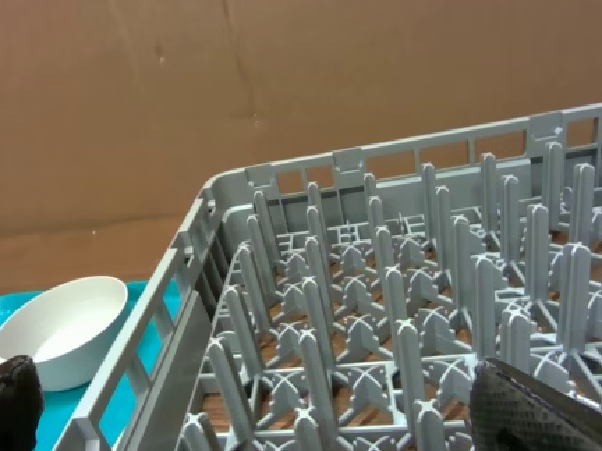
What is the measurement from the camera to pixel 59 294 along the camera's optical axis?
428 millimetres

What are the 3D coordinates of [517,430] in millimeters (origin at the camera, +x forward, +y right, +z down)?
(85, 38, 36)

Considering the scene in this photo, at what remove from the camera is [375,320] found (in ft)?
1.247

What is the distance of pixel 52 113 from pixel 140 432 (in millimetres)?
538

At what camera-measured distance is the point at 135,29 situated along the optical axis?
551 mm

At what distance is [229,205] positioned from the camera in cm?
49.3

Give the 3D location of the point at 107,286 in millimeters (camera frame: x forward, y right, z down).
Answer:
(429, -190, 60)

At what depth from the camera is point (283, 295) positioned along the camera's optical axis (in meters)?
0.391

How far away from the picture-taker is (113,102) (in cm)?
60.0

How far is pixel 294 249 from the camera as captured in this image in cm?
48.5

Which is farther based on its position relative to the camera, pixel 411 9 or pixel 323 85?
pixel 323 85

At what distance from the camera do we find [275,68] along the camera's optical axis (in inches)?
21.97

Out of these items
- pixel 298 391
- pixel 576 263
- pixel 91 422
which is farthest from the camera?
pixel 298 391

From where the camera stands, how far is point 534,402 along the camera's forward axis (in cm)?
7.9

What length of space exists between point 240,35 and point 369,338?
0.395 metres

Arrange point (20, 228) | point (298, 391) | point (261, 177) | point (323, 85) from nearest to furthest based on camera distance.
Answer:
point (298, 391)
point (261, 177)
point (323, 85)
point (20, 228)

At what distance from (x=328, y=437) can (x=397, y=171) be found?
29.4 cm

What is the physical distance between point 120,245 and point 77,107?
207 mm

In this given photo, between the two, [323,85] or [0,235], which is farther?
[0,235]

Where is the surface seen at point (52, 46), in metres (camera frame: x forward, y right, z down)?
(0.572, -0.336, -0.243)

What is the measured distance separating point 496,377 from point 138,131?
61.3cm

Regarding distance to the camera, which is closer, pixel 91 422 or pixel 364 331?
pixel 91 422

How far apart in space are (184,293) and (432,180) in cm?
26.2
